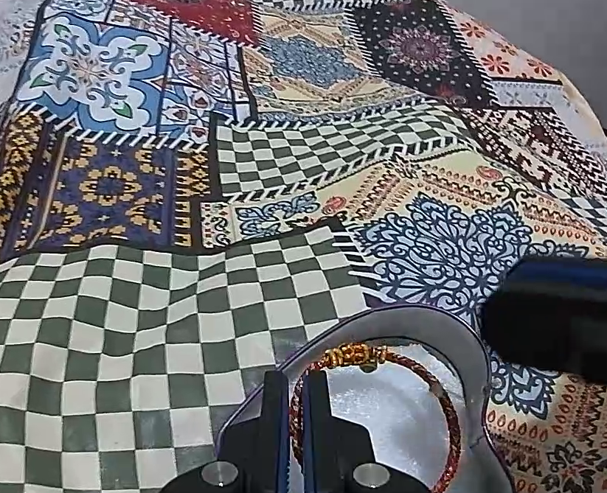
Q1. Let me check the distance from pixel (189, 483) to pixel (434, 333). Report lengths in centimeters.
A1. Approximately 11.2 centimeters.

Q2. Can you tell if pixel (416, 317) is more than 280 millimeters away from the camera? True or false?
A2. False.

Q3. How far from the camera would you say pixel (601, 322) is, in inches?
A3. Approximately 2.6 inches.

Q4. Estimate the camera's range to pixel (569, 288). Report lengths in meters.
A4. Approximately 0.074 meters.

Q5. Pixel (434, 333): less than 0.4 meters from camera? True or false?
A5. True.

